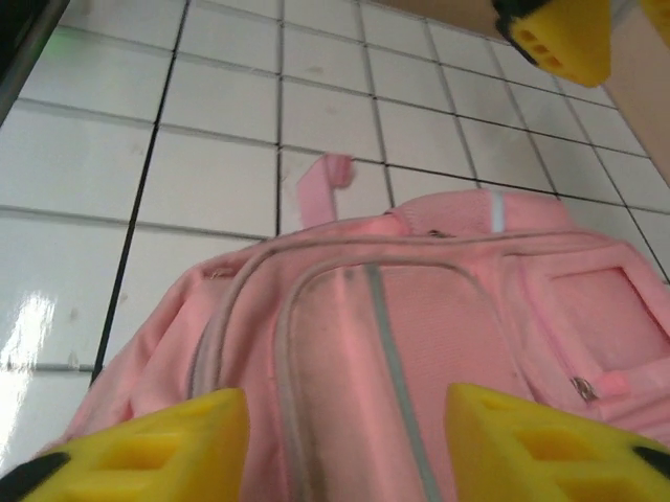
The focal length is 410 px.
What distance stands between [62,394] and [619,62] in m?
0.82

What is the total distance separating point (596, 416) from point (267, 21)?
474 mm

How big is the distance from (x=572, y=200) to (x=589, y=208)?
0.02 m

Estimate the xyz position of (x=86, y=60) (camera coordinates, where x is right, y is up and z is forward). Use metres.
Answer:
(-0.211, 0.166, 0.347)

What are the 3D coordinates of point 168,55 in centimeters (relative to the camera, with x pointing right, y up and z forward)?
(-15.4, 18.5, 37.9)

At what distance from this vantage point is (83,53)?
0.35 metres

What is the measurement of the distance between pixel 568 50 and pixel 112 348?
0.31 metres

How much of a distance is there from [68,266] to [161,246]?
5.5cm

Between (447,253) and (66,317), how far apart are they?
0.750 feet

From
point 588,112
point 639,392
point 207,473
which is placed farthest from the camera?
point 588,112

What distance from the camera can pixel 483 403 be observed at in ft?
0.26

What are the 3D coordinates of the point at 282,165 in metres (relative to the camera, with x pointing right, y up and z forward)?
(-0.044, 0.075, 0.347)

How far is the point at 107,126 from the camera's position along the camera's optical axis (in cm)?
31.7

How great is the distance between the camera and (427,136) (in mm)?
429

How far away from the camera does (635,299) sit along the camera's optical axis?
296 mm

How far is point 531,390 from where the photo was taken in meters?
0.23

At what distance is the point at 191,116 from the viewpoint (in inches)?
13.67

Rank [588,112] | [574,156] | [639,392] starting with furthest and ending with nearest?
[588,112] > [574,156] > [639,392]

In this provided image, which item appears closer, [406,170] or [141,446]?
[141,446]

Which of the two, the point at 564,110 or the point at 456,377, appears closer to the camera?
the point at 456,377

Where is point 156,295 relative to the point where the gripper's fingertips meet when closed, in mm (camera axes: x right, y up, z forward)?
(-113, 9, 164)

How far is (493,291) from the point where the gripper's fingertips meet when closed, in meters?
0.19

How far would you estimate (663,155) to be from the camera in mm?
555

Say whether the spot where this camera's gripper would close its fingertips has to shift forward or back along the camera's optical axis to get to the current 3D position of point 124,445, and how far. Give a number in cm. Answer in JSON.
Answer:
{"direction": "back", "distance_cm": 2.3}

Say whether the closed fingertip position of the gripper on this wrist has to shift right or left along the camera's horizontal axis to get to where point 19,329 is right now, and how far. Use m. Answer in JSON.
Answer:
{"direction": "left", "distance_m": 0.175}

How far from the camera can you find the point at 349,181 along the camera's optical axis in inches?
14.18

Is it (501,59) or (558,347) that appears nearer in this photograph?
(558,347)
